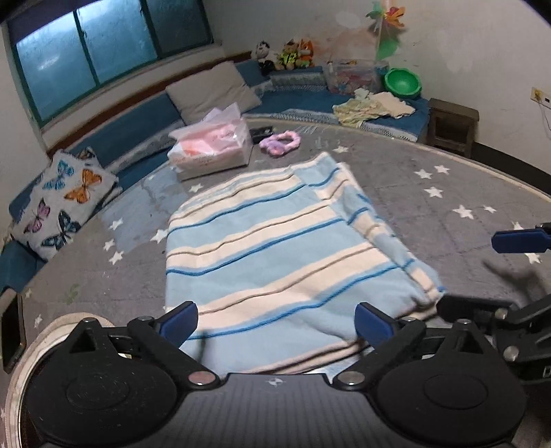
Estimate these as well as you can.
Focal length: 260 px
Tell which is farther away: the spot at [367, 322] or the spot at [305, 90]. Return JSON.
=> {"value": "spot at [305, 90]"}
Report the depth value at the spot at [111, 170]. Answer in feet. Return JSON.
=> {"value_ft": 4.5}
the depth at the spot at [316, 110], in feet? Return JSON.
=> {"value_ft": 4.6}
Checking: how far is the spot at [214, 326] from my camera right now, in feet? Return JSON.
=> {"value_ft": 0.6}
How far is the spot at [363, 353] from me, looking through this camera, in feet? Return JSON.
=> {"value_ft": 0.5}
